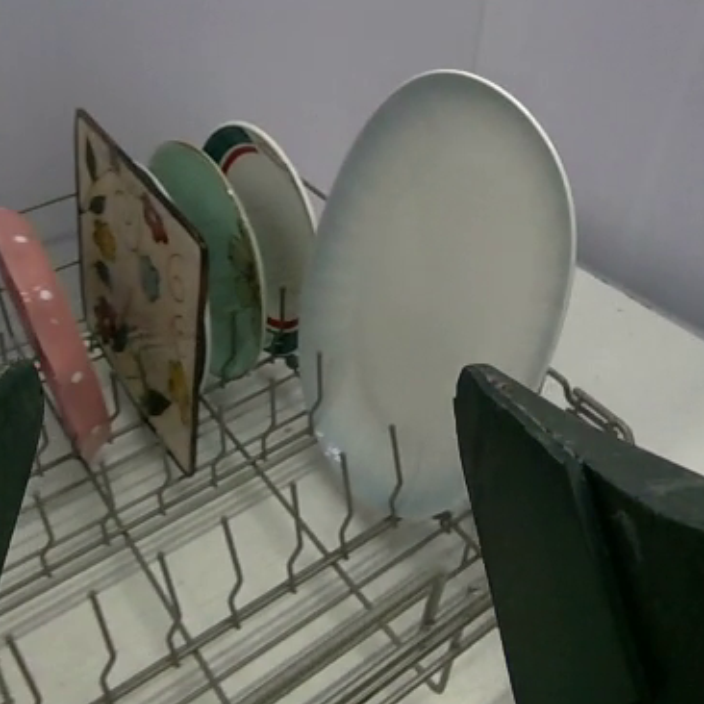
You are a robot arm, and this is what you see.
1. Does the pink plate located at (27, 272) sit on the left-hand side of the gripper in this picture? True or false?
true
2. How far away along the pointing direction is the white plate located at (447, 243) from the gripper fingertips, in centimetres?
23.8 cm forward.
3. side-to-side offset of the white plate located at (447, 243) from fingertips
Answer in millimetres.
Best guess: 111 mm to the right.
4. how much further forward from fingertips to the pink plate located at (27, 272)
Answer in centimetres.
Approximately 22.5 cm.
